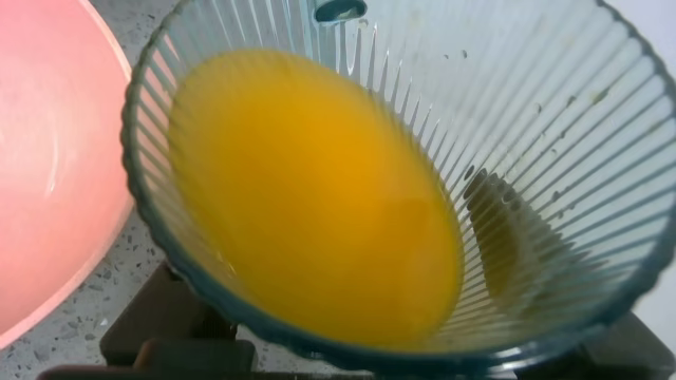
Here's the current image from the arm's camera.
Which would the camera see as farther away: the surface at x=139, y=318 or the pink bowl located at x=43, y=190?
The pink bowl located at x=43, y=190 is further away.

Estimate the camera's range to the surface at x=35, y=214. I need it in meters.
0.125 m or so.

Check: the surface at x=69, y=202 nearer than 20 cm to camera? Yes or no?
yes

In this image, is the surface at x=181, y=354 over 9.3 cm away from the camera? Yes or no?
no

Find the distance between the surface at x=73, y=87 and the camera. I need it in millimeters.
Estimated at 126 mm.

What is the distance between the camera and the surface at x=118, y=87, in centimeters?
Maybe 11.8 cm.

